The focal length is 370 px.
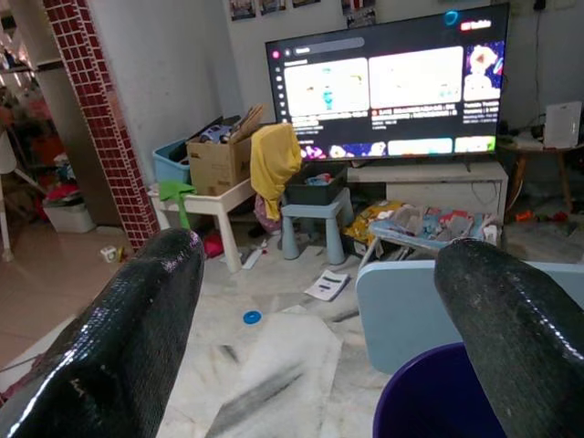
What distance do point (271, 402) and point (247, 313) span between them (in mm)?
466

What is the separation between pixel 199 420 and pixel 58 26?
168.8 cm

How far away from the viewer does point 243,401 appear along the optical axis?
1168mm

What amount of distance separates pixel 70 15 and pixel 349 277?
1.644 metres

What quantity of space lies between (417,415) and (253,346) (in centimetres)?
98.3

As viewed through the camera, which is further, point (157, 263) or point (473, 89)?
point (473, 89)

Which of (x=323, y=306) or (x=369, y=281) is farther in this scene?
(x=323, y=306)

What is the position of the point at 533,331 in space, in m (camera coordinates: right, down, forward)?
(0.042, 0.020, 0.063)

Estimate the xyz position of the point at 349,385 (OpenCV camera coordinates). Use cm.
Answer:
(17.6, 53.8, 116.0)

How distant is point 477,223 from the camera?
5.061ft

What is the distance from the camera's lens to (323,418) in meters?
1.071

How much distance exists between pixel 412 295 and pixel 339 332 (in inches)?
33.63

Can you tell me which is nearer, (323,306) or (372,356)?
(372,356)

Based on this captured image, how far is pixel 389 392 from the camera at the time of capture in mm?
429

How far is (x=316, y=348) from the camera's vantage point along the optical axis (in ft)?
4.349

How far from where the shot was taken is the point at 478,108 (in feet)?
6.064

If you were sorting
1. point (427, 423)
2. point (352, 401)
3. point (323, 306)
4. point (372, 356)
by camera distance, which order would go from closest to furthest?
point (427, 423)
point (372, 356)
point (352, 401)
point (323, 306)

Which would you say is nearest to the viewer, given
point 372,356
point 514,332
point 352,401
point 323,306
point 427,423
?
point 514,332

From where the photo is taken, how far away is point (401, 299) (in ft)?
1.941

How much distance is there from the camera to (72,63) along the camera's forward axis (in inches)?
65.26

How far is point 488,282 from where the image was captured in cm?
7.9

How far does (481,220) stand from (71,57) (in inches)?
75.99

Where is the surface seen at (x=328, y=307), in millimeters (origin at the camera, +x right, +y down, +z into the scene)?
(142, 376, 1519)
